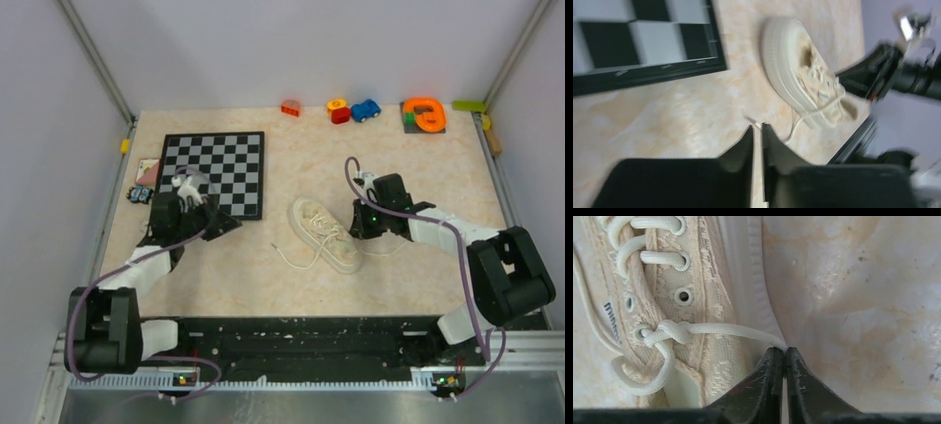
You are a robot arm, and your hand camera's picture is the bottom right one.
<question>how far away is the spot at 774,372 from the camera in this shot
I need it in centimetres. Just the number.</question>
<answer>10.7</answer>
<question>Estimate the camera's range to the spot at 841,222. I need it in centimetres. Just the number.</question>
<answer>14.6</answer>
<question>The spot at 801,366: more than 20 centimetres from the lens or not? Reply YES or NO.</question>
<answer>NO</answer>
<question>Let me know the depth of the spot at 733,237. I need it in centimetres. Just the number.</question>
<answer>13.6</answer>
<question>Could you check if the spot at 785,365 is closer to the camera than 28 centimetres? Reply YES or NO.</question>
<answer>YES</answer>
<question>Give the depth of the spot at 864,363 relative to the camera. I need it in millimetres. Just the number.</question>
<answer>160</answer>
